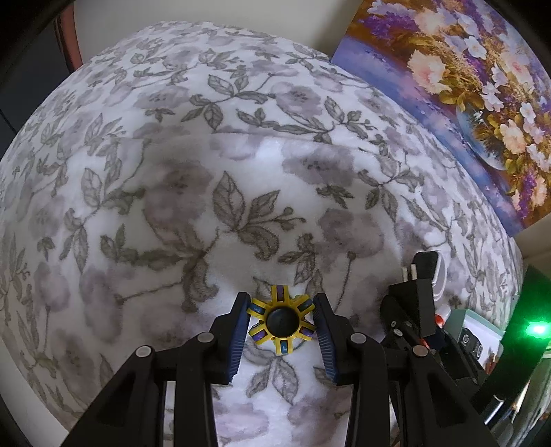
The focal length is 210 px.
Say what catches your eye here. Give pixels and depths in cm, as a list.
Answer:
- yellow spinner (281,319): 10.7 cm
- floral blanket (172,192): 15.6 cm

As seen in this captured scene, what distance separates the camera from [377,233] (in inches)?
7.43

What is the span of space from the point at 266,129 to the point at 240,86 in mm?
83

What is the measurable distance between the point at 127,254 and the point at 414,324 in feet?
0.781

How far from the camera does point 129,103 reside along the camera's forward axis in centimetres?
16.9

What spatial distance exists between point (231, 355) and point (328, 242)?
0.419 ft

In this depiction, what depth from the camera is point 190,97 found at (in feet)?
0.611

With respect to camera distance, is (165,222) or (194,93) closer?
(165,222)

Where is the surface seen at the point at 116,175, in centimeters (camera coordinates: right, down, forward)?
(-15.1, -6.2, 14.7)

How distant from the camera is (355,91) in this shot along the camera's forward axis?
0.815 ft

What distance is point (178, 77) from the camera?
192mm

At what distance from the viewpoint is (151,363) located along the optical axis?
0.057 metres

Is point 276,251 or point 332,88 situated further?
point 332,88

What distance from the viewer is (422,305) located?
0.455ft

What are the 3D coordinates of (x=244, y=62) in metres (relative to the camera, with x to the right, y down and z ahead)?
(-0.050, -0.260, 0.221)

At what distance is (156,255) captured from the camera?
14.3cm

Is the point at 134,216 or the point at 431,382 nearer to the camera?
the point at 431,382

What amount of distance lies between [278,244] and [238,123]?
0.131 m
